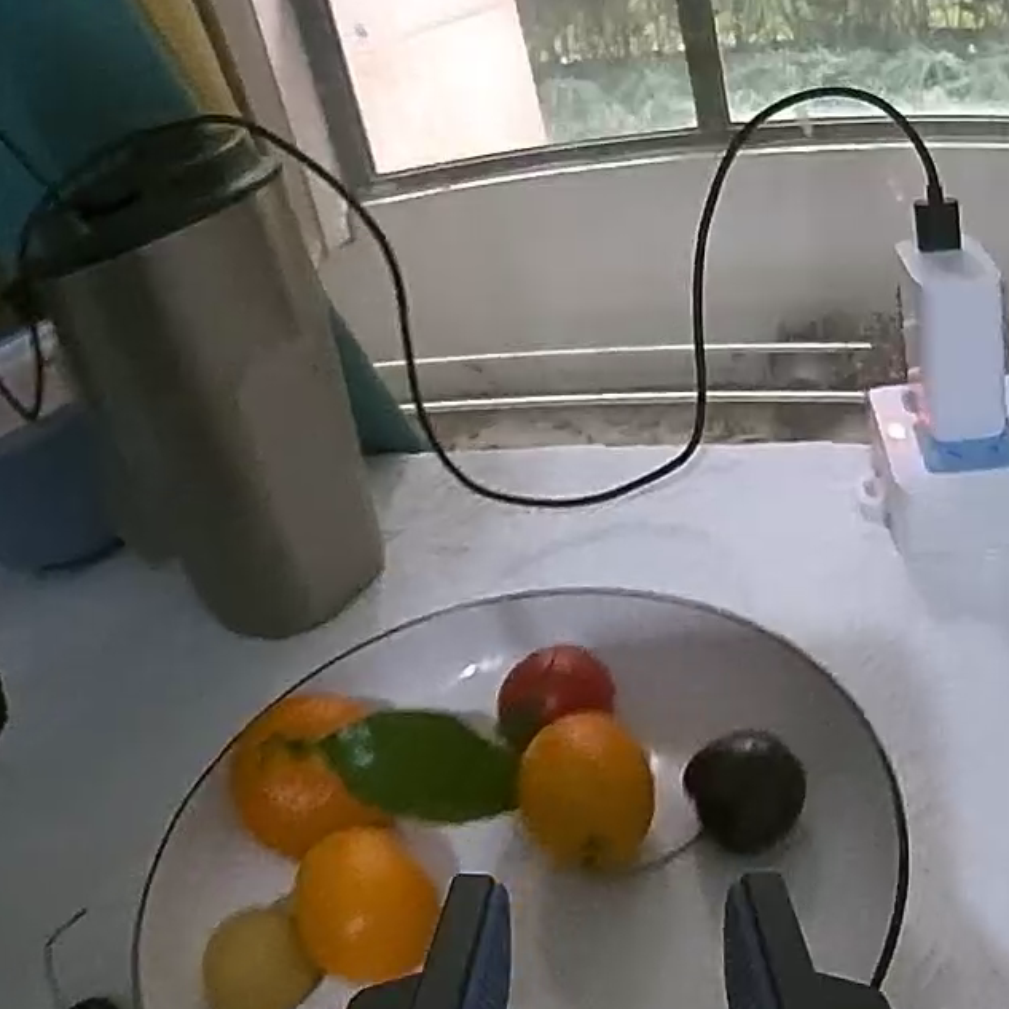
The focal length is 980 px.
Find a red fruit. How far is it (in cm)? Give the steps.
Position in the image: (555, 690)
Edge pixels: (495, 715), (607, 669)
Apparent size = √((607 - 495)² + (715 - 669)²) = 121 px
Actual size ≈ 3.0 cm
Distance from the camera = focal length × actual size / apparent size = 980 × 3.0 / 121 = 24.3 cm
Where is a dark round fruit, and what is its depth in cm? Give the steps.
Position in the image: (746, 789)
Edge pixels: (727, 735), (773, 849)
Apparent size = √((773 - 727)² + (849 - 735)²) = 123 px
Actual size ≈ 2.8 cm
Distance from the camera = focal length × actual size / apparent size = 980 × 2.8 / 123 = 22.3 cm
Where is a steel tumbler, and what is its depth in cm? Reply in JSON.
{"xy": [222, 399], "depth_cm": 27.3}
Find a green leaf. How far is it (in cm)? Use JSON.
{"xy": [423, 762], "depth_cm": 22.7}
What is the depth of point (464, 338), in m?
2.020
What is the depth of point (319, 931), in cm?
20.1
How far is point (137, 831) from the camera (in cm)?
27.2
